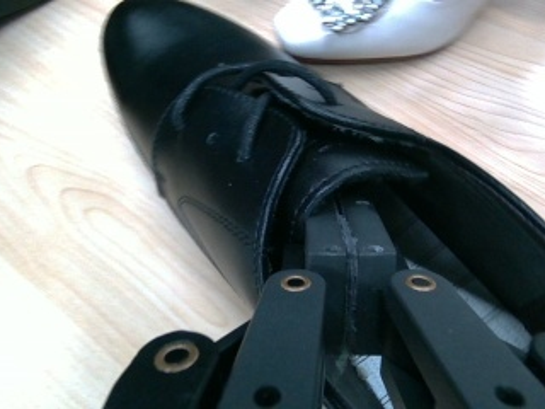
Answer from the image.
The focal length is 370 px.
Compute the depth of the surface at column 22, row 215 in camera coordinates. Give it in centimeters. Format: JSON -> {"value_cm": 22.3}
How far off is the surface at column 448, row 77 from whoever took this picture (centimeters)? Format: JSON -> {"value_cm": 20.6}
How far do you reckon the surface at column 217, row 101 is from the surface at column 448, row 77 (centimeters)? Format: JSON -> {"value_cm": 14.8}
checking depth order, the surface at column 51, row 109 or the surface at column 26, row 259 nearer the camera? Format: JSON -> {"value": "surface at column 26, row 259"}
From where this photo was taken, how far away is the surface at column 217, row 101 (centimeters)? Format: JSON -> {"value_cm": 13.1}
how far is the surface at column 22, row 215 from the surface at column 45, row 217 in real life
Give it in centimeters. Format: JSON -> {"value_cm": 1.4}
